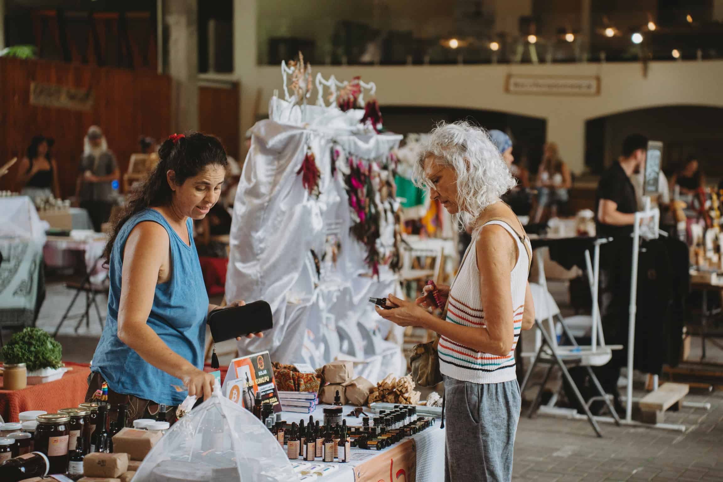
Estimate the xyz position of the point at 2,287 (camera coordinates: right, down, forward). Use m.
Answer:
(-3.10, 0.41, 7.04)

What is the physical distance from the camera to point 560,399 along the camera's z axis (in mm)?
6039

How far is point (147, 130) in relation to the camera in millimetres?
16656

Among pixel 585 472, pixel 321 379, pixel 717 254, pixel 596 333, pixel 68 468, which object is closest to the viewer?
pixel 68 468

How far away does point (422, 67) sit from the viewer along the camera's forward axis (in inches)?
759

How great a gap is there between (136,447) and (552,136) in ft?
57.9

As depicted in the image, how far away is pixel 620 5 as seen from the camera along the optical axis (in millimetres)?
19219

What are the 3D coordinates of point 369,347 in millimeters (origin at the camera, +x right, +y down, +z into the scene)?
(58, 768, 5883)

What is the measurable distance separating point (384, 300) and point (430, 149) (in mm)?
453

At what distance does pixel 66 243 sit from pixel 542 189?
8.73 metres

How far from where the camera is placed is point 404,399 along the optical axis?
292cm

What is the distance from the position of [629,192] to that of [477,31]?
13633 millimetres

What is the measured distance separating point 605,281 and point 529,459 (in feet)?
5.56

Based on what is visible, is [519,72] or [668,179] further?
[519,72]

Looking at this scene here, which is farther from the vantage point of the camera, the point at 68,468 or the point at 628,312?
the point at 628,312

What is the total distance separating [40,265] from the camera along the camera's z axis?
7211mm

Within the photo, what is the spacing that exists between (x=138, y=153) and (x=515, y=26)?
8882 millimetres

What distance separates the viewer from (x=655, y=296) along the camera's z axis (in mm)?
5648

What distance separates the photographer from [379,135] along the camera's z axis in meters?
5.76

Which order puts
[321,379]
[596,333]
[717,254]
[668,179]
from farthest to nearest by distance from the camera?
[668,179] → [717,254] → [596,333] → [321,379]

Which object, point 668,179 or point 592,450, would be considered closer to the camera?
point 592,450

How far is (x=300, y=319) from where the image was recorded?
198 inches

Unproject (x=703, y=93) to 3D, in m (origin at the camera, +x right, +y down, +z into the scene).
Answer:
(7.29, -3.15, 17.39)
